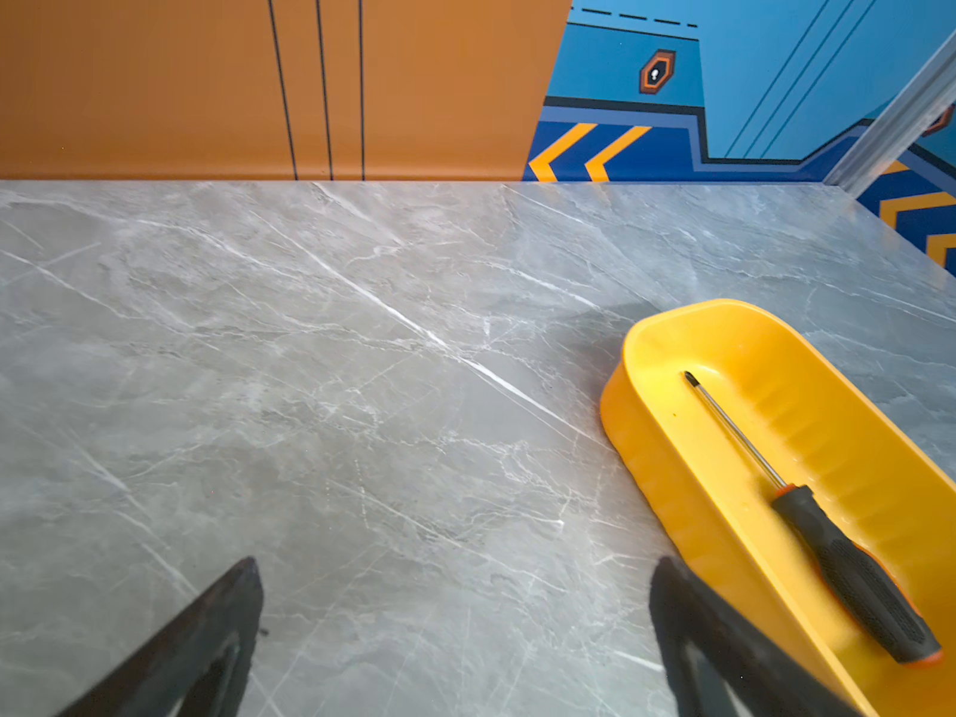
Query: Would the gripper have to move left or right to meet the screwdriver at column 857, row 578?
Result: right
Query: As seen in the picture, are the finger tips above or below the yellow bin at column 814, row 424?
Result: below
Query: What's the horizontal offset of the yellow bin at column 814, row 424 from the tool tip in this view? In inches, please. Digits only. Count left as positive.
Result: -10
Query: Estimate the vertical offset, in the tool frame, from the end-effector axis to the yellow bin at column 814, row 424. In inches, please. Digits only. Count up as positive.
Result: -4
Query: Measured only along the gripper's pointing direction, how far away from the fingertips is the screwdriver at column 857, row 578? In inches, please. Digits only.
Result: 4
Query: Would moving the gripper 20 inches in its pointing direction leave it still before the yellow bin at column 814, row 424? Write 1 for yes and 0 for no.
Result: 0
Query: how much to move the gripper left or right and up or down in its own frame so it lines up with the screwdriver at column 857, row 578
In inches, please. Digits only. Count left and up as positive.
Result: [-10, -5]
